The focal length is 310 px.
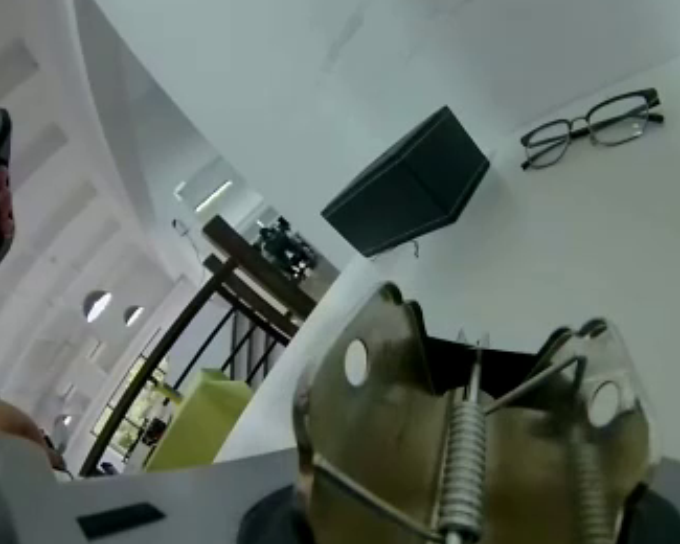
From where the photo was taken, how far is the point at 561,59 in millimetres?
267

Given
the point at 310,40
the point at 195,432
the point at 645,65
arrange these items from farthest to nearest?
the point at 195,432
the point at 310,40
the point at 645,65

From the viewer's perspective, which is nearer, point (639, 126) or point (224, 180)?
point (639, 126)

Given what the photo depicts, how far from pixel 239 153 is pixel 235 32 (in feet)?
1.406

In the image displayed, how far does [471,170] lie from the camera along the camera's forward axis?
0.338 meters

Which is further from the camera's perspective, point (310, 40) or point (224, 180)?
point (224, 180)

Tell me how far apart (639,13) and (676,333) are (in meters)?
0.357

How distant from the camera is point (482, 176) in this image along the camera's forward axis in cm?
34.1

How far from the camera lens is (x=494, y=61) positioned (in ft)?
1.088

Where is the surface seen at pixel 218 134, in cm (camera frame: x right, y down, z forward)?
(-40.7, -42.3, 101.9)

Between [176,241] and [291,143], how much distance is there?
4.600 meters

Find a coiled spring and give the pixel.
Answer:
(473, 457)

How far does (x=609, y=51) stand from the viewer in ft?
0.714

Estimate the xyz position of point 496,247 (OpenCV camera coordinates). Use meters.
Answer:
(0.116, -0.019, 0.217)

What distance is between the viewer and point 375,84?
0.500 meters

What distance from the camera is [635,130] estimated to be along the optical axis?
0.516 ft

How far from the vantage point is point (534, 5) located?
24.7 cm

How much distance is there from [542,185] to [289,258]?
19.930 feet
